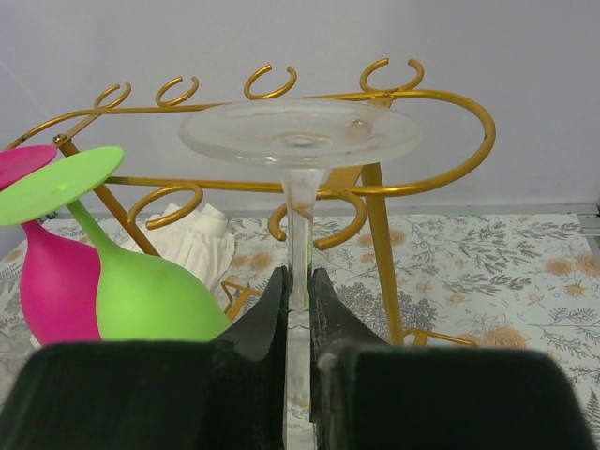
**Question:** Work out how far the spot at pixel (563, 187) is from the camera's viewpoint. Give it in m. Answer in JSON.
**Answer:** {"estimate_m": 0.557}

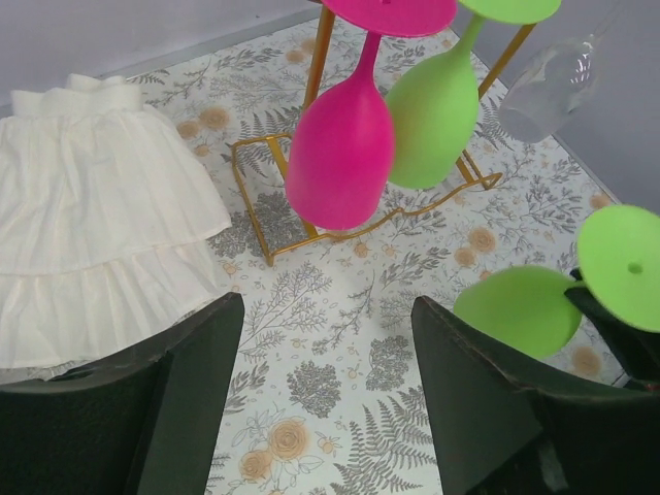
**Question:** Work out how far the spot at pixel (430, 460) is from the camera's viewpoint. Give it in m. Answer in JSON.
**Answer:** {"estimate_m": 0.436}

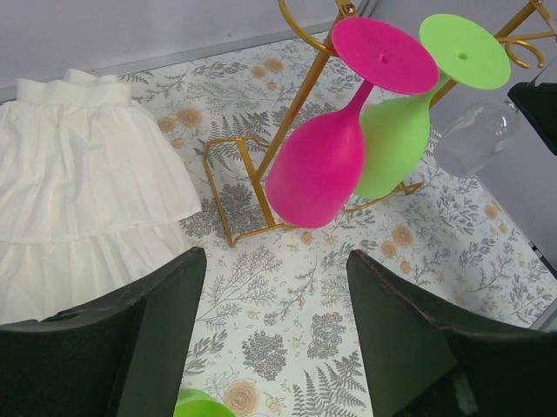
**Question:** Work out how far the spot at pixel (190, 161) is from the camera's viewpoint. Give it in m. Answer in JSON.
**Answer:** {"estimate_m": 0.527}

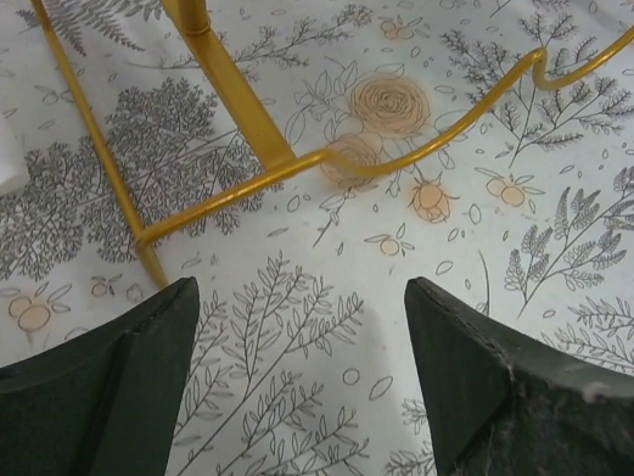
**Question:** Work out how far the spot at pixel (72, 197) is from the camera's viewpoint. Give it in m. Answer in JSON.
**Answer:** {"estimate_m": 0.194}

